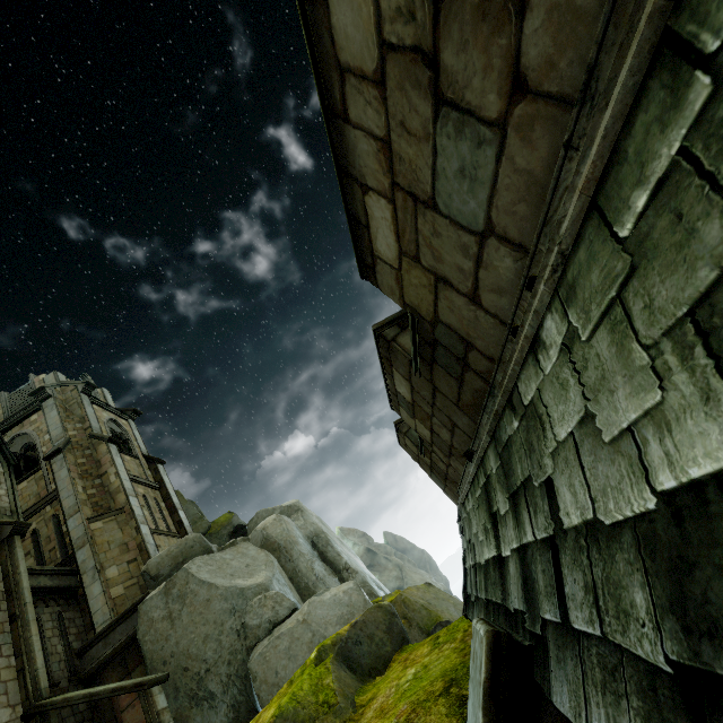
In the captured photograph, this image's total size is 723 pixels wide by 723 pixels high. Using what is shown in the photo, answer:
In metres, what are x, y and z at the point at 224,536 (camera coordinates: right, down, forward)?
(-8.96, 11.39, 23.59)

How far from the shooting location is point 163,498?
2183 cm

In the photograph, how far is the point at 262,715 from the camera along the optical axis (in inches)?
270

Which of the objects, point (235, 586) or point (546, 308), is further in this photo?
point (235, 586)

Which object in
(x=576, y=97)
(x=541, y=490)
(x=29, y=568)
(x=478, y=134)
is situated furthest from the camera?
(x=29, y=568)

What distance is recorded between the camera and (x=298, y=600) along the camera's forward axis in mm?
15391

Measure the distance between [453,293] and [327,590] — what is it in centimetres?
1370

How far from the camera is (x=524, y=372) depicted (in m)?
2.11

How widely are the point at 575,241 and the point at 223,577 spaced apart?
54.6 ft

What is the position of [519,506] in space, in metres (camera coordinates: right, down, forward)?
(1.14, 1.05, 2.62)

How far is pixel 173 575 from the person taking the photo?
13648 millimetres

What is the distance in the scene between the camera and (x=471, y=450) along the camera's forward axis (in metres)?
4.52

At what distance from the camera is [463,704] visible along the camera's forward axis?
4242mm

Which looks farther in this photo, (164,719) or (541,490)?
(164,719)

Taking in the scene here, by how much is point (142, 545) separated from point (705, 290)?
2084 cm

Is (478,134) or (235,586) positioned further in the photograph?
(235,586)

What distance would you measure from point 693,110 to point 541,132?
76 centimetres

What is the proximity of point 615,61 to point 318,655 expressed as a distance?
9.54m

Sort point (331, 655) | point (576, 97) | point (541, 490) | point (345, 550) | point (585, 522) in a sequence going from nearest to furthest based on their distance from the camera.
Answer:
point (576, 97), point (585, 522), point (541, 490), point (331, 655), point (345, 550)

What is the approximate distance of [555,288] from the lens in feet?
5.17

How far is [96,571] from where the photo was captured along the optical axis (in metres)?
15.0

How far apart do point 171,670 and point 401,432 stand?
12.2 m

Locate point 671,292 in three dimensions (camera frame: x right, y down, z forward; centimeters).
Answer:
(80, -18, 93)
